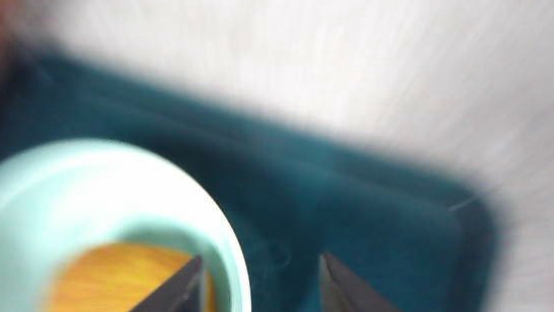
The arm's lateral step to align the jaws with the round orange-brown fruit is 63 mm to the left.
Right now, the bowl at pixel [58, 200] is 110 mm from the gripper tips.
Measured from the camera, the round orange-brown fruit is 178 mm away.
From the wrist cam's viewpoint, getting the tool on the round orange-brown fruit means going down.
